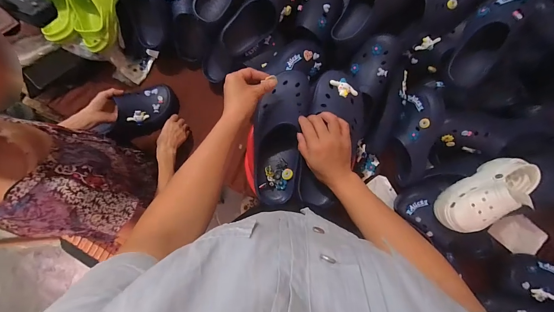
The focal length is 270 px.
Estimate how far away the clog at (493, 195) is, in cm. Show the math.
Edges: (435, 216), (540, 170)
Physical span ≈ 28.2 cm
Span in the image = √((540 - 435)² + (216 - 170)²) = 115 px
Depth = focal length · physical span / span in the image = 270 · 28.2 / 115 = 66.2 cm
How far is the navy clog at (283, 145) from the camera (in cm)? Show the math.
Edges: (287, 71), (268, 205)
Physical span ≈ 28.2 cm
Span in the image = √((287 - 268)² + (205 - 71)²) = 135 px
Depth = focal length · physical span / span in the image = 270 · 28.2 / 135 = 56.4 cm
